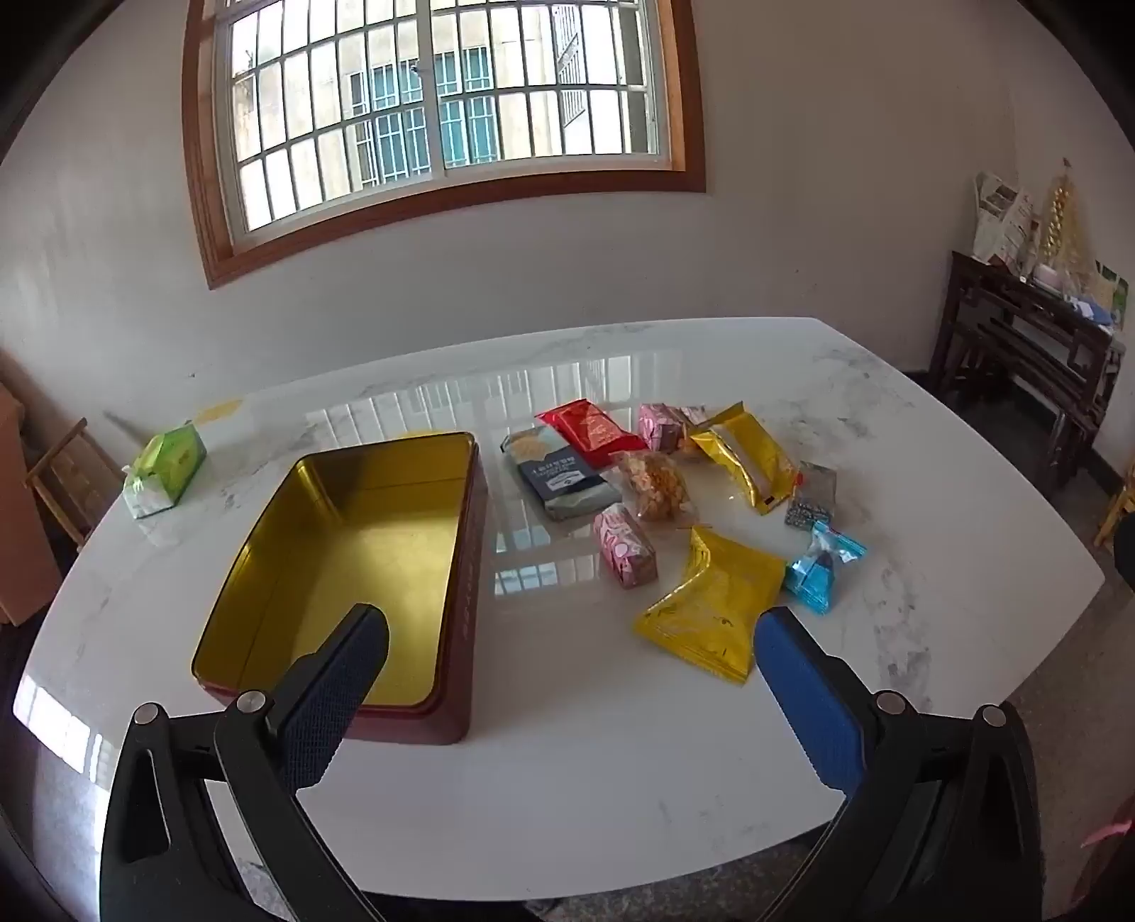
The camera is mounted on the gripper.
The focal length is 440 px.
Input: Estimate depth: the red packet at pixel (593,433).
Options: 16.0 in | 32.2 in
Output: 16.0 in
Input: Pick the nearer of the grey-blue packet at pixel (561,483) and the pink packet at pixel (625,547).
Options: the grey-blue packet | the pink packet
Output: the pink packet
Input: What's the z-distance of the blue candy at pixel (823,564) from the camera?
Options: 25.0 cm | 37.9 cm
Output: 25.0 cm
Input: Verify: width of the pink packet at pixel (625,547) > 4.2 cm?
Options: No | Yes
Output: No
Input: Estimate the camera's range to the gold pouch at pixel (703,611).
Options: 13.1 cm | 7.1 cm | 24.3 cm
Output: 24.3 cm
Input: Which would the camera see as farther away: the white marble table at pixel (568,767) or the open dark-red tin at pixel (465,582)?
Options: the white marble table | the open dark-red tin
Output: the open dark-red tin
